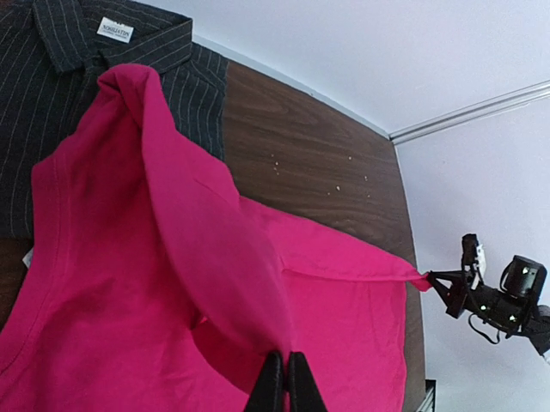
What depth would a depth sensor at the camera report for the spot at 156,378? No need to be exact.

Its depth is about 17 centimeters.

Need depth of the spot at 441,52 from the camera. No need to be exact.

Roughly 39 centimeters.

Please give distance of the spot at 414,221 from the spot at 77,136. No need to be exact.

Roughly 73 centimeters in a straight line.

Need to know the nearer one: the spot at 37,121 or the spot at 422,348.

The spot at 37,121 sits closer.

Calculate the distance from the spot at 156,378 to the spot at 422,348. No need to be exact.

approx 67 centimeters

